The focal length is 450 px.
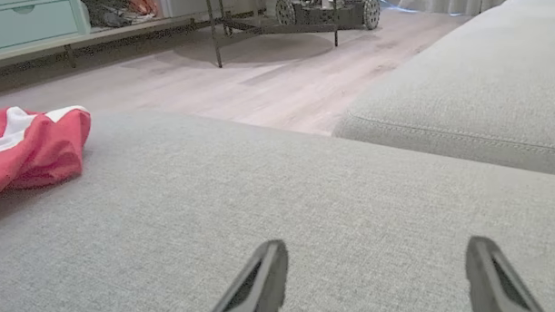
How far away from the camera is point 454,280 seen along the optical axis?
0.676ft

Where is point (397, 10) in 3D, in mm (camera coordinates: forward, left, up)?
(3784, -993, 1207)

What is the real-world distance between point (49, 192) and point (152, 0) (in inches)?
96.82

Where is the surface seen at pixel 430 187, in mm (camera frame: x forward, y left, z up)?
(306, -107, -21)

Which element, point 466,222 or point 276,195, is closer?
point 466,222

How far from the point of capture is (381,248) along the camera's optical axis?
23.9 cm

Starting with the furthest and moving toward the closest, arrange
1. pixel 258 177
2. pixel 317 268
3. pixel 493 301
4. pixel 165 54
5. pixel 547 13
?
pixel 165 54, pixel 547 13, pixel 258 177, pixel 317 268, pixel 493 301

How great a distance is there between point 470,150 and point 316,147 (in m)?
0.209

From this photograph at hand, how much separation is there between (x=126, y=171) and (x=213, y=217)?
0.385 feet

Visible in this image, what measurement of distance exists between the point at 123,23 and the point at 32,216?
237.2cm

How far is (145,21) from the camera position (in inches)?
101.20

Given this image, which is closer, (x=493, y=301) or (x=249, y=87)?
(x=493, y=301)

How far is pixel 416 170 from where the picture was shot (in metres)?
0.339

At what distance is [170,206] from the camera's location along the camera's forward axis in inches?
12.42

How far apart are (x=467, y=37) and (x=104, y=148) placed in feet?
2.261

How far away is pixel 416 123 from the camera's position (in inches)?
21.45

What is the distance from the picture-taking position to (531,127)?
1.574 ft

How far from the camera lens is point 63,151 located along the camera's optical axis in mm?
366

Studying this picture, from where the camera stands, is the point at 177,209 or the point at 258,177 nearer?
the point at 177,209

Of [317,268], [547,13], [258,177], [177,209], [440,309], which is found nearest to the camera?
[440,309]

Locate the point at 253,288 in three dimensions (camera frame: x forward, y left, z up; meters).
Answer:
(0.092, 0.005, -0.027)

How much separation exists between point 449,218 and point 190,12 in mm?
2652

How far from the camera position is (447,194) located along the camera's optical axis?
292mm
